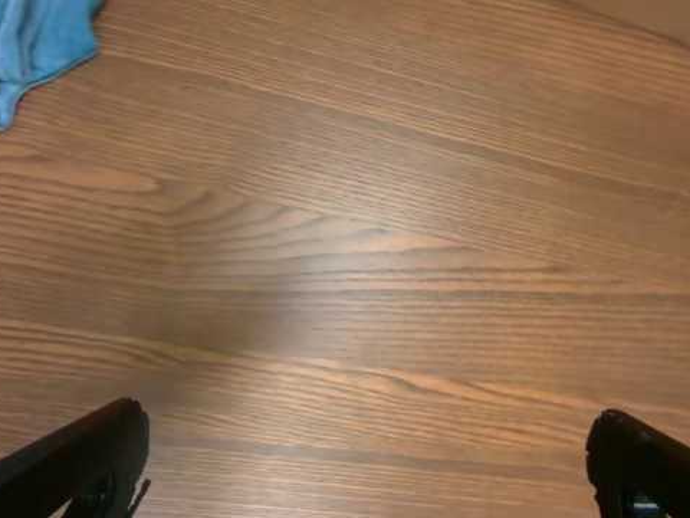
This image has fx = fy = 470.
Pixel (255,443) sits 38.3 cm from the camera.
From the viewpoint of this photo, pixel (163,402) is 37.0 cm away.
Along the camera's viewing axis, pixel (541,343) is 43.2 cm out.
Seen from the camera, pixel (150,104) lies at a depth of 36.9 cm.
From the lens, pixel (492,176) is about 42.3 cm away.
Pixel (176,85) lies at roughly 37.3 cm from the camera.
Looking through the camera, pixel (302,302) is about 39.0 cm away.
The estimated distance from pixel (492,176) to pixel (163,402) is 33.9 cm.
